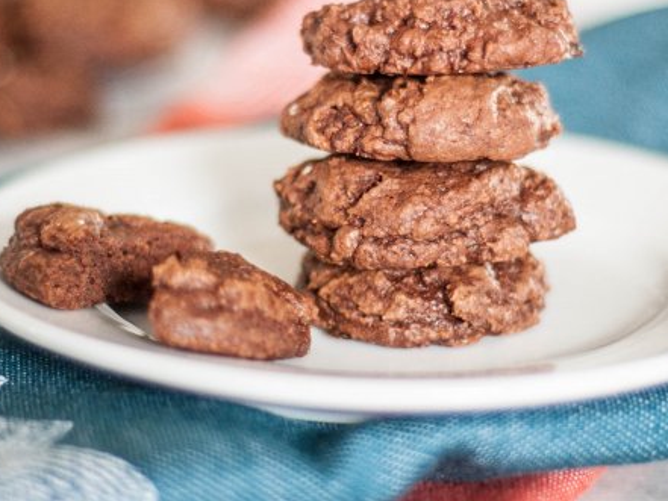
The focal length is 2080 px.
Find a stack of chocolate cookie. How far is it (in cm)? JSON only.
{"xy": [427, 162], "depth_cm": 44.5}
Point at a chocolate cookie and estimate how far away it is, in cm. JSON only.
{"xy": [420, 211], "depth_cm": 43.6}
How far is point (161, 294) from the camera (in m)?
0.406
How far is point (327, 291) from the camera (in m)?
0.447
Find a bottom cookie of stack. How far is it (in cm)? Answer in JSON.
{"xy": [426, 301], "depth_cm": 44.1}
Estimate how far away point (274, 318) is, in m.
0.411
